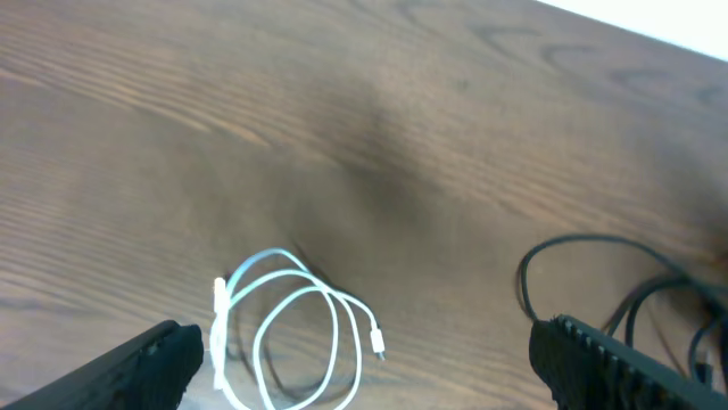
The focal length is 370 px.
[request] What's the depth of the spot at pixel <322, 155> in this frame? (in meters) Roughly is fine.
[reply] 0.37 m
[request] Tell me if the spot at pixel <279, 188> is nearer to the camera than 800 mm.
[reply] yep
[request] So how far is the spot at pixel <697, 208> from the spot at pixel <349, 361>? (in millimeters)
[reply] 442 mm
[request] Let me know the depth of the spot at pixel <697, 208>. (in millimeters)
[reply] 431 mm
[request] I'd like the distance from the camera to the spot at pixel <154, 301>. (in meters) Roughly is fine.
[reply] 0.30 m
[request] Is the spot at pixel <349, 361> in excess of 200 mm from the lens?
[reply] yep
